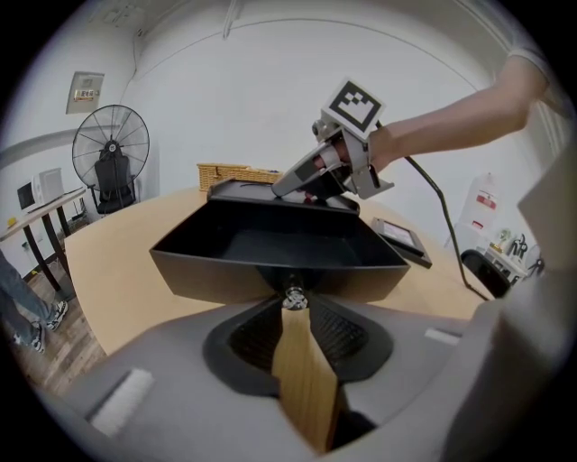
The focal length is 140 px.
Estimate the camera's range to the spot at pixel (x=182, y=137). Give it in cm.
87.7cm

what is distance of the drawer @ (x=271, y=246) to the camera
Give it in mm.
195mm

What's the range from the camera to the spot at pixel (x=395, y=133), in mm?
137mm

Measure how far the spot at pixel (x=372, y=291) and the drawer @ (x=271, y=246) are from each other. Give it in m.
0.147m

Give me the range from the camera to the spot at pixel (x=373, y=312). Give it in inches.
2.5in

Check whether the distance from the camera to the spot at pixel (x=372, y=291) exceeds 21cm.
no

